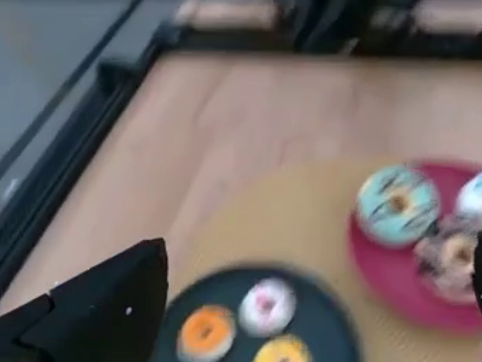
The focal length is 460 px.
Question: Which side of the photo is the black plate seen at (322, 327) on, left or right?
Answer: Right.

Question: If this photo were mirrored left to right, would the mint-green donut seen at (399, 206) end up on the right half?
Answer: No.

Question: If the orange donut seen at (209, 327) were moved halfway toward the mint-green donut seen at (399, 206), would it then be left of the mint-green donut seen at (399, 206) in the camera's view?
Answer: Yes.

